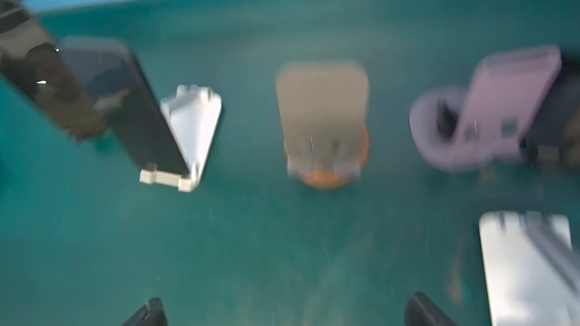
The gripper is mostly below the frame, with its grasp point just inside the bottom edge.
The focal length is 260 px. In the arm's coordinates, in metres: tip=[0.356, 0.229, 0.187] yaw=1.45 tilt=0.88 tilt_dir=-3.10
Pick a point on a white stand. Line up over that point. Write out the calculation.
White stand: pixel (195, 127)
Spot straight below the gripper: (313, 289)
Gap right in the picture ≈ -0.136 m
Gap up in the picture ≈ 0.173 m
Picture right, in the arm's axes = (cos(yaw), sin(yaw)) = (cos(1.45), sin(1.45)) = (0.121, 0.993)
Picture up, in the arm's axes = (-sin(yaw), cos(yaw)) = (-0.993, 0.121)
Move = gap right · picture right + gap up · picture up = -0.136 · (0.121, 0.993) + 0.173 · (-0.993, 0.121) = (-0.188, -0.114) m
Target = tip + move = (0.356, 0.229) + (-0.188, -0.114) = (0.168, 0.115) m
Length of the move = √((-0.188)² + (-0.114)²) = 0.220 m
Lined up to begin with (within 0.02 m)? 0.220 ≥ 0.02, so no
